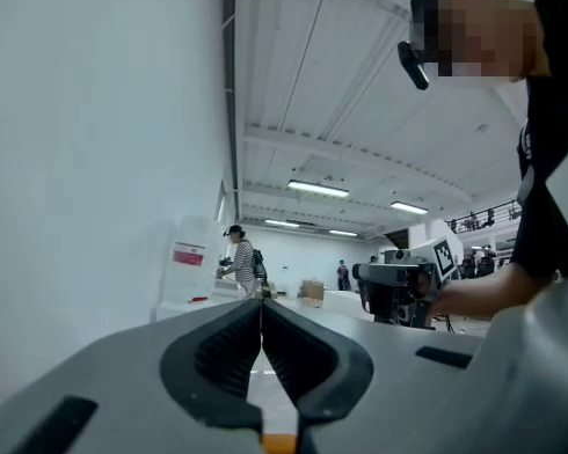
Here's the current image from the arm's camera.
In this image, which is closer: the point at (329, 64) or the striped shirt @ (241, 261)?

Pretty sure it's the point at (329, 64).

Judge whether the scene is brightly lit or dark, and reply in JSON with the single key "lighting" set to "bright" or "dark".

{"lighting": "bright"}

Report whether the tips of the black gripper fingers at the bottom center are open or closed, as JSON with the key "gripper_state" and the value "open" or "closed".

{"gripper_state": "closed"}

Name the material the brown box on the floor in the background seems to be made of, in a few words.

Cardboard

